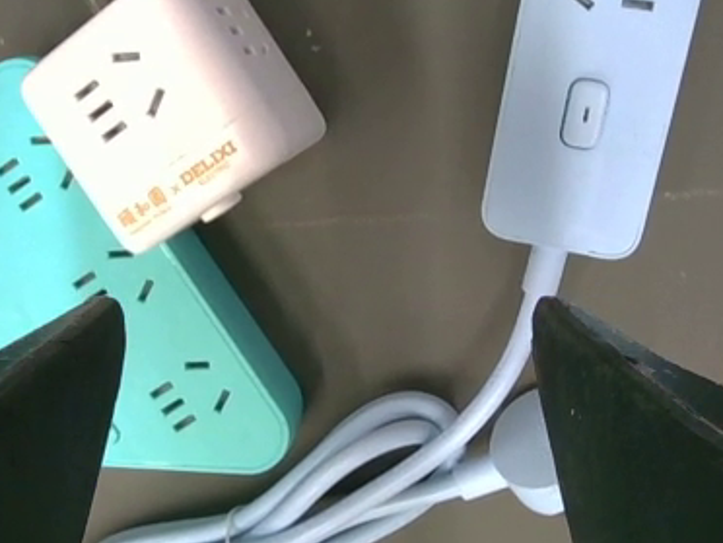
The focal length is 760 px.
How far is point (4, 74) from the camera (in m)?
0.229
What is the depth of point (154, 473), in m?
0.288
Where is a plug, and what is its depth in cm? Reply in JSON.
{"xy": [172, 102], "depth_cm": 19.4}
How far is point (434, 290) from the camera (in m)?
0.250
